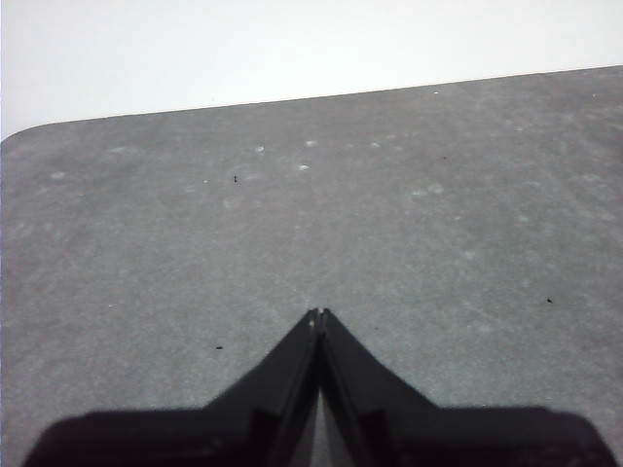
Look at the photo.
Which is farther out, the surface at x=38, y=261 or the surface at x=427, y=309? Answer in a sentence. The surface at x=38, y=261 is farther.
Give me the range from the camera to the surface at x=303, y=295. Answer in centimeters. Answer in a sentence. It's 31.5 centimeters away.
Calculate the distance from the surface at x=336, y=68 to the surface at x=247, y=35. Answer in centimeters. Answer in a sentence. My estimate is 14.4 centimeters.
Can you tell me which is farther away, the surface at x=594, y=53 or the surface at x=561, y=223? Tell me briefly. The surface at x=594, y=53.
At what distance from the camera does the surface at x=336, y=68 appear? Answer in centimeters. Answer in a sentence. I'd say 70.2 centimeters.
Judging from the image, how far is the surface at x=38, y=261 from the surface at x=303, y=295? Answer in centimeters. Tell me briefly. Looks like 23.5 centimeters.
